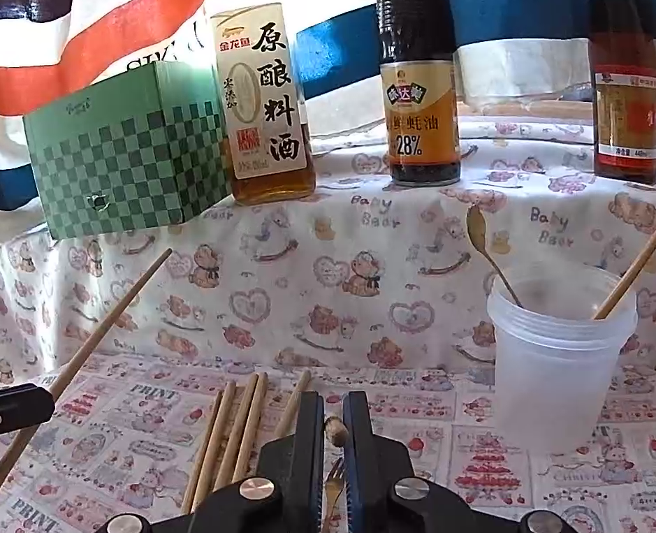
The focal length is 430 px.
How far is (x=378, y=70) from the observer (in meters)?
0.351

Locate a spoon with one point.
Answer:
[488, 256]

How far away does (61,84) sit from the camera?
15.57 inches

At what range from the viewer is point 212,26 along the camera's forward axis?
293mm

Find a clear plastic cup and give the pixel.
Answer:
(555, 360)

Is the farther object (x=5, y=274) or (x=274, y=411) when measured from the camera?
(x=5, y=274)

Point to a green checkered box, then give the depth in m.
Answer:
(129, 165), 0.317 m

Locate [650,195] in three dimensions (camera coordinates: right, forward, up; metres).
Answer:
(0.245, 0.257, 0.058)

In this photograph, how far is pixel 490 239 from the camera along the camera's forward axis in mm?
299

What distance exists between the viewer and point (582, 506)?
0.188 metres

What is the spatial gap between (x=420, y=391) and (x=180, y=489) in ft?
0.642

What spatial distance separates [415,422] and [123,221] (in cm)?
29.0

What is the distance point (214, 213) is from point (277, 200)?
55mm

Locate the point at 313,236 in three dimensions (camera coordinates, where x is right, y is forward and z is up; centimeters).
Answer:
(-1.1, 33.1, 2.3)

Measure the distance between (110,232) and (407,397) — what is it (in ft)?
1.010

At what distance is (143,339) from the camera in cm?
41.6

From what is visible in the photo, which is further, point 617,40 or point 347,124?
point 347,124

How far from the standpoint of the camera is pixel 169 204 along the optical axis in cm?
32.4

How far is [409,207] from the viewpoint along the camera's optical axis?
12.03 inches

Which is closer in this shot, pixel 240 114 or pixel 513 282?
pixel 513 282
